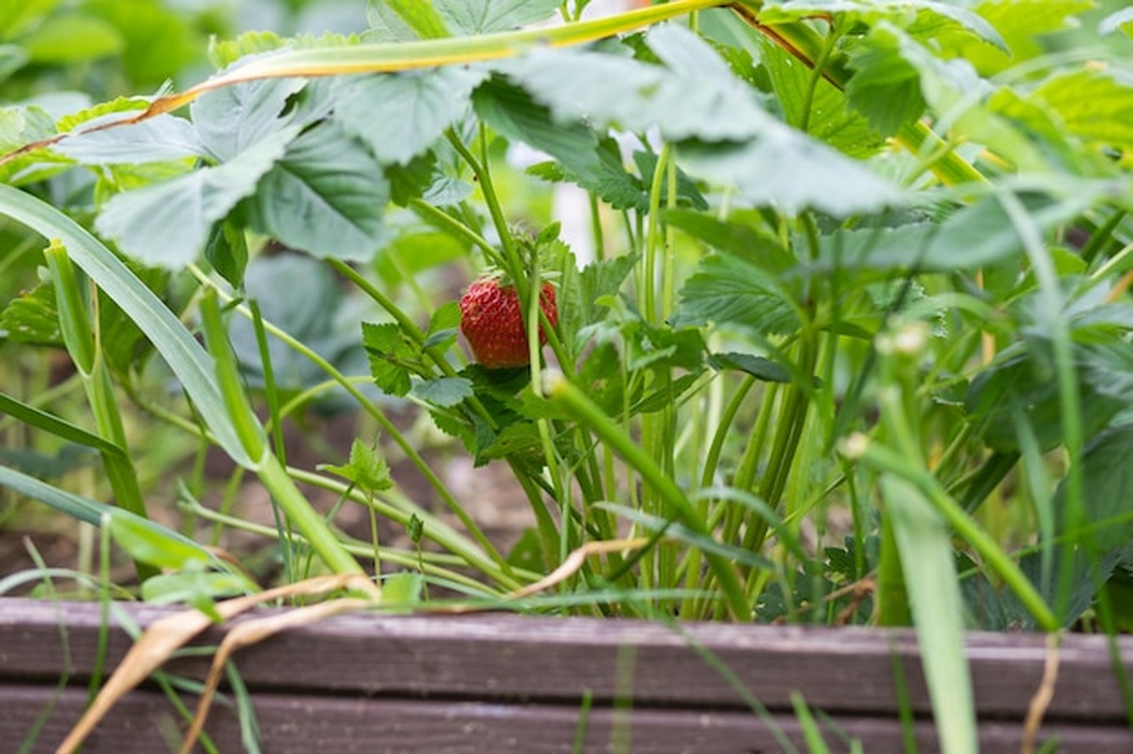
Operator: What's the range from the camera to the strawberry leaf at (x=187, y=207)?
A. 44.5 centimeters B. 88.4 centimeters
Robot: A
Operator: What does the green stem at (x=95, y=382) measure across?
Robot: 0.8 centimeters
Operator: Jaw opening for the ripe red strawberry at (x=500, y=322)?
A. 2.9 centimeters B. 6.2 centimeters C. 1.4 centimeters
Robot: A
